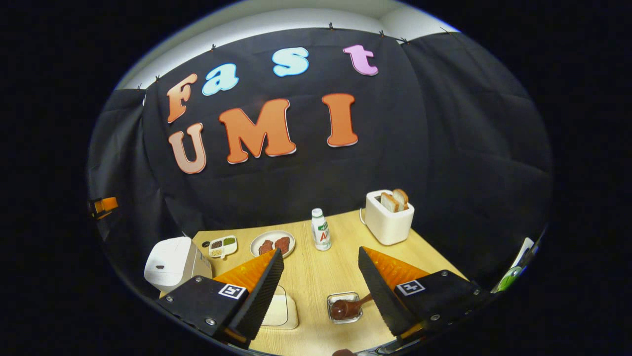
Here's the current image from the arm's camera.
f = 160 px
The estimated distance from point [416, 135] to the wooden table at [316, 277] is 0.912 m.
Measured point to point, point [347, 182] and point [332, 277] are 0.516 m apart.
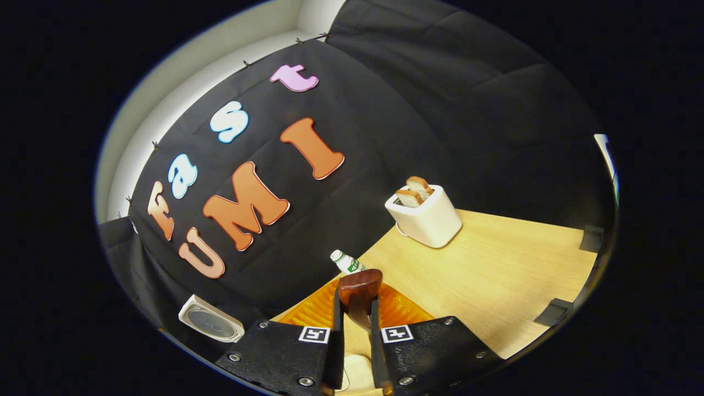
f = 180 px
The estimated distance from point [372, 252] to the counter at [495, 275] is 0.483 m.
Measured point to point, point [432, 196] and the dark wooden spoon at [360, 286] are 0.355 m apart.
